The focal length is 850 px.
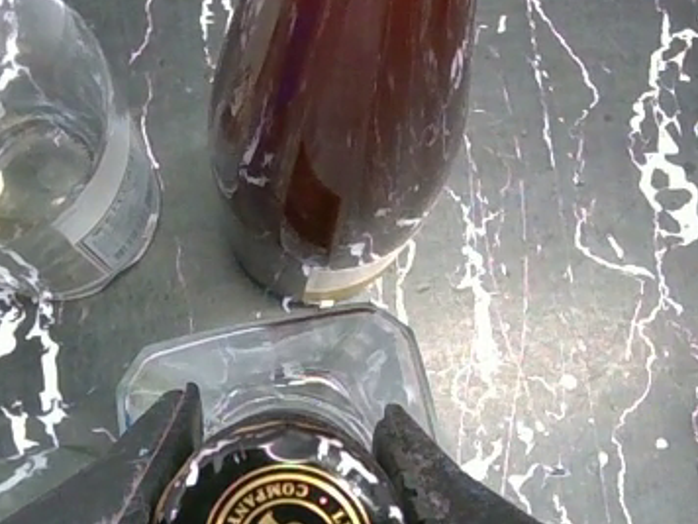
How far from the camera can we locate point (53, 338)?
36.0 centimetres

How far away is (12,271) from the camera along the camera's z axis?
0.284 m

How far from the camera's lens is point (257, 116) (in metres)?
0.198

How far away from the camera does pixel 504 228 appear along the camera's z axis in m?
0.386

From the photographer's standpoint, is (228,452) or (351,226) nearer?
(228,452)

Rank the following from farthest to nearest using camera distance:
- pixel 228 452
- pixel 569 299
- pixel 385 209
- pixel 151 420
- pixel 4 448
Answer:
pixel 569 299 > pixel 4 448 > pixel 385 209 > pixel 151 420 > pixel 228 452

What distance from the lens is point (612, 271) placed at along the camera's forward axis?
386 millimetres

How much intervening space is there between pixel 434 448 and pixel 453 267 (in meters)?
0.268

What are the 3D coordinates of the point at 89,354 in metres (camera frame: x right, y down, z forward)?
(-0.113, 0.040, 0.360)

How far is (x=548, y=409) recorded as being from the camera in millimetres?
373

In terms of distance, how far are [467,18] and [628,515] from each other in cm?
27.8

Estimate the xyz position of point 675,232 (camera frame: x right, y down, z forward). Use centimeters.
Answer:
(14.6, -1.3, 39.2)

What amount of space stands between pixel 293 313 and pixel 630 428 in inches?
6.15

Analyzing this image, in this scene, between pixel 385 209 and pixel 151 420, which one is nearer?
pixel 151 420

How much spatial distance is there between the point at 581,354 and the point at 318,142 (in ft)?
0.748

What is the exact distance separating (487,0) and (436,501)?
34.6cm

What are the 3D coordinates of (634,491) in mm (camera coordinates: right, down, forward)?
(124, 100, 370)

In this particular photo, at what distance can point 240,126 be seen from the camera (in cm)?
21.2

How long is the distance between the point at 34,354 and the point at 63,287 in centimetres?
4.9

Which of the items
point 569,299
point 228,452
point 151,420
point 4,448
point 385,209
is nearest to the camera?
point 228,452

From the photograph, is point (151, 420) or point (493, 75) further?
point (493, 75)

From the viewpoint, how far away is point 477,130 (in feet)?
1.287

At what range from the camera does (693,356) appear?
0.383 meters
